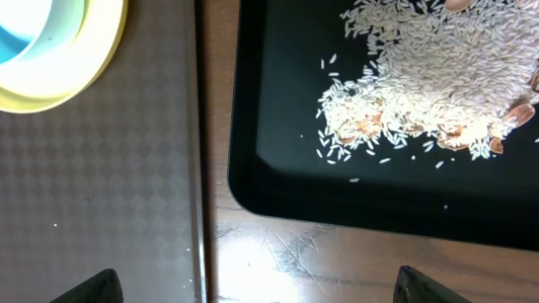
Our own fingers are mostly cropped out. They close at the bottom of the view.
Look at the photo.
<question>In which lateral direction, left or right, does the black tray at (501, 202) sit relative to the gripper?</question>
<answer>Right.</answer>
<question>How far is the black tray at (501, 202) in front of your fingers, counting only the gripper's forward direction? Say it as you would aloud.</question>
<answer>Twelve centimetres.</answer>
